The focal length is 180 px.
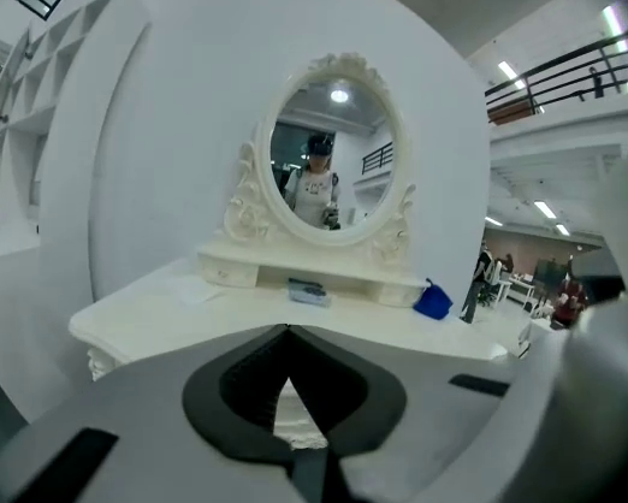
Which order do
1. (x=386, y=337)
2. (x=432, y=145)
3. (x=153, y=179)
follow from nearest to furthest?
(x=386, y=337) < (x=153, y=179) < (x=432, y=145)

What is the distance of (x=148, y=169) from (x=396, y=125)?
940 millimetres

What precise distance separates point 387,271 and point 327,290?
0.730 feet

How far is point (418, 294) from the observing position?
582mm

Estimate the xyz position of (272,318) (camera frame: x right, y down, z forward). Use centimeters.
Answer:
(-8.8, 14.8, 38.2)

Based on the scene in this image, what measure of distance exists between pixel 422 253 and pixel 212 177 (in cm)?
86.0

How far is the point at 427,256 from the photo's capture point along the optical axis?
0.734 metres

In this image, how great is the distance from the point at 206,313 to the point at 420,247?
2.545 feet

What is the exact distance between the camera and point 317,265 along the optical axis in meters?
0.533

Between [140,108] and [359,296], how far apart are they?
110.4 cm

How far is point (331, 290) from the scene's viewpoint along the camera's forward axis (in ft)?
1.983

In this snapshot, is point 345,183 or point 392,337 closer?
point 392,337

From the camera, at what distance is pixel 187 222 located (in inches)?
21.18

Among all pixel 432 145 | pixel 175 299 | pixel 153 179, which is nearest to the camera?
pixel 175 299

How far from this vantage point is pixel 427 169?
0.651 m

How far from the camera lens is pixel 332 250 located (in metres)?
0.614

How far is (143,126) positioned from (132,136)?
0.062 meters

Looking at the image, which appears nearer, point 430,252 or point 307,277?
point 307,277

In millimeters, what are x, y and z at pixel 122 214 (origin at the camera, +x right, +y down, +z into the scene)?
(-748, -133, 476)

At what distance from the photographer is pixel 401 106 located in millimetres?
573

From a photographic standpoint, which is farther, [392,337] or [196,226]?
[196,226]

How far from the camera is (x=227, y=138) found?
1.647ft

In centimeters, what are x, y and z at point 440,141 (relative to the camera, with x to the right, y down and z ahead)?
(56.5, -45.8, 64.2)
